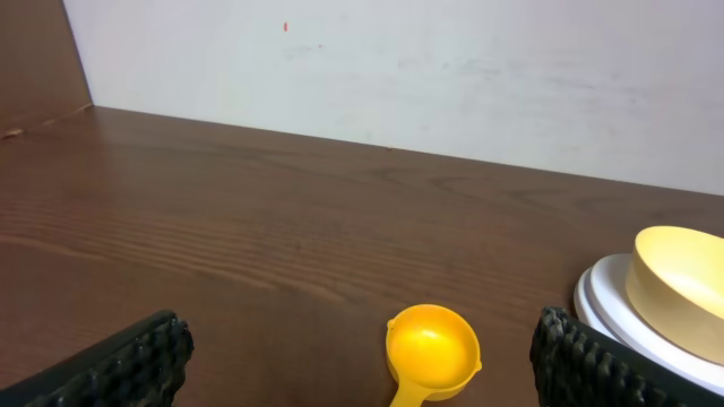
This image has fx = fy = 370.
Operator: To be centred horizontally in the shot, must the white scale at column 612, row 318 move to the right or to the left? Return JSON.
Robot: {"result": "left"}
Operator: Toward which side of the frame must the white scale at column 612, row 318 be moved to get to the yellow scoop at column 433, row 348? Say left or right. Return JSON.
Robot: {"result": "left"}
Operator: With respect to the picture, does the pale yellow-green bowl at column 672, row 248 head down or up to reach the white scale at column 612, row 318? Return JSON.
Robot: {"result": "down"}
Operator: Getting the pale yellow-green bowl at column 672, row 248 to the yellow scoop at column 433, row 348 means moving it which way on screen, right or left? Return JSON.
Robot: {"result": "left"}
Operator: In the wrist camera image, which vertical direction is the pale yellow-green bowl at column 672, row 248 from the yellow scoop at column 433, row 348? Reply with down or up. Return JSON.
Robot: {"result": "up"}
